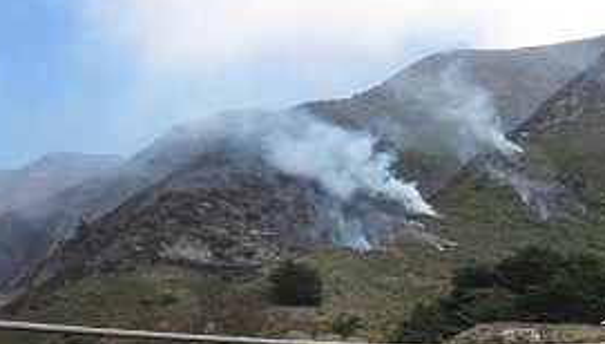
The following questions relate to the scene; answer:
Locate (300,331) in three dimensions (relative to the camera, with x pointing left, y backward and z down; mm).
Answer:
(111, -52260, 10843)

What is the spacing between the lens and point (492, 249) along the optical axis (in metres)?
78.3

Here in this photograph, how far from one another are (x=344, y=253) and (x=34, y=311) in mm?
31750

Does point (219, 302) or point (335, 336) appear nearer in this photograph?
point (335, 336)

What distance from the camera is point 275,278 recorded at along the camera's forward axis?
63.7 m

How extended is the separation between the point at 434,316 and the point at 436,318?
51 centimetres

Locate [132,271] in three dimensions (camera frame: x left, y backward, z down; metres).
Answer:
(17.54, -80.63, 10.38)

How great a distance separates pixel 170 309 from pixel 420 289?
22.0 meters

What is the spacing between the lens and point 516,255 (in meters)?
54.8

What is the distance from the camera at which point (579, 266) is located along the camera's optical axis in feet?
169

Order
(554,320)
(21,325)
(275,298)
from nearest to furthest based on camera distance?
(21,325) → (554,320) → (275,298)

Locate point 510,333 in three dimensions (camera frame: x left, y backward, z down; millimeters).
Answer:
(-11347, -41773, 8865)

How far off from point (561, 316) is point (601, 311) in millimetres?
2576

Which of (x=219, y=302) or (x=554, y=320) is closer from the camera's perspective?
(x=554, y=320)

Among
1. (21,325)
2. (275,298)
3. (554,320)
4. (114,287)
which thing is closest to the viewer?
(21,325)

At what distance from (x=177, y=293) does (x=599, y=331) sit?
4272cm

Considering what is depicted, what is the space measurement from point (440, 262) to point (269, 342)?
71.1m

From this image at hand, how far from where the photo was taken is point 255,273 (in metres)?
77.2

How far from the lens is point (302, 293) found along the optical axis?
202 feet

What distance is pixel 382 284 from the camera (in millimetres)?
68343

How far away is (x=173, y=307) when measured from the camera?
68.6 meters

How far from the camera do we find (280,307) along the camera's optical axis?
60499 mm

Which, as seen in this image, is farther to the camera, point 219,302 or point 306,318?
point 219,302
